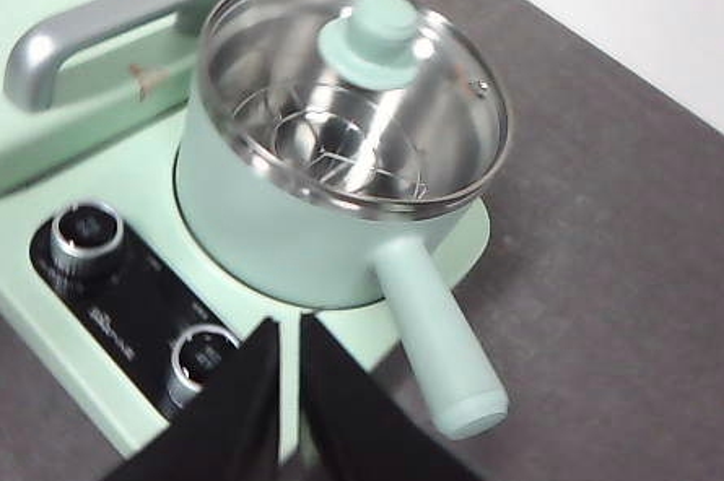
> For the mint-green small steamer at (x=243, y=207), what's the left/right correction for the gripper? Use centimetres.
Close to 2.0 cm left.
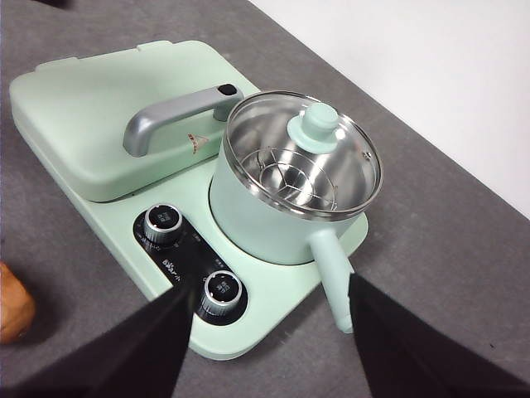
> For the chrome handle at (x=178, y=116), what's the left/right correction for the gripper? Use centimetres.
Close to 9.0 cm left.
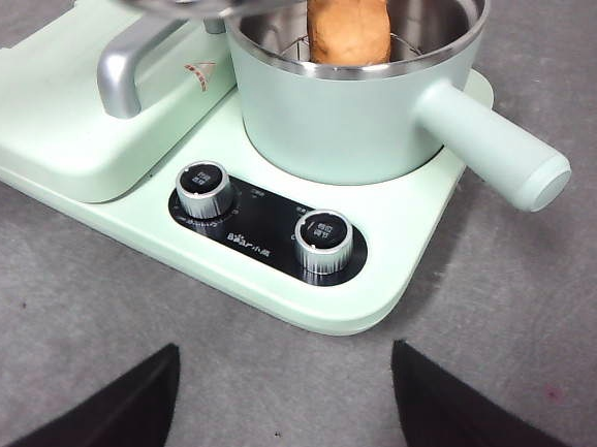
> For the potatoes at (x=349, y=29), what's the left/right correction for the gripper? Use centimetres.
Close to 3.9 cm right.
